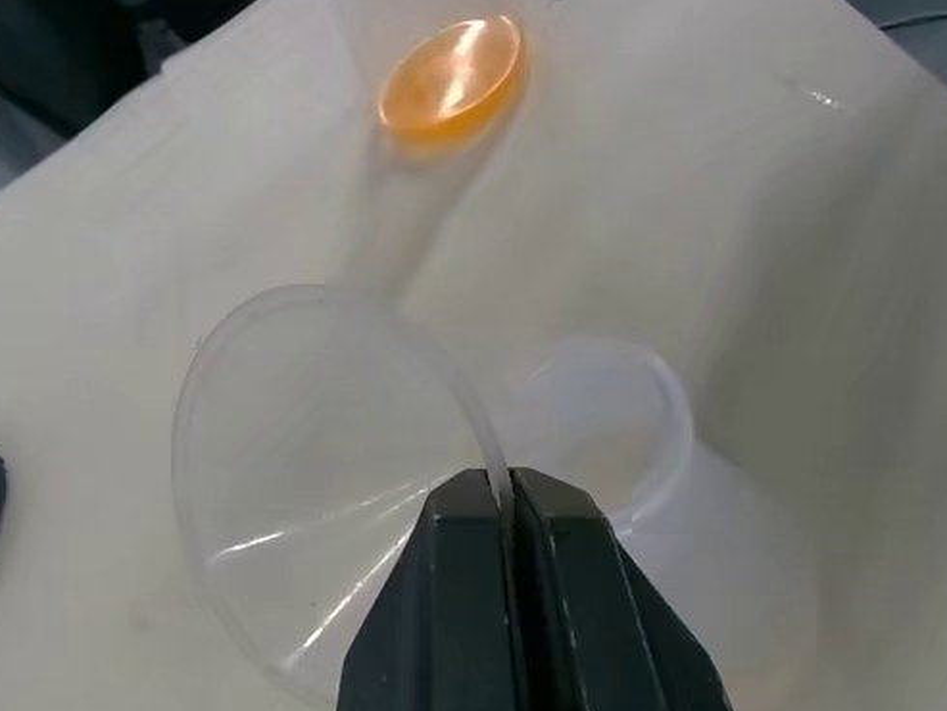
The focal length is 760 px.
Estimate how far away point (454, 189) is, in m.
0.447
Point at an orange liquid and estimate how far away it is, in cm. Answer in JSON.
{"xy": [454, 85], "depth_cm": 47.4}
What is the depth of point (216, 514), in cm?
14.9
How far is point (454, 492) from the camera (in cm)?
8.4
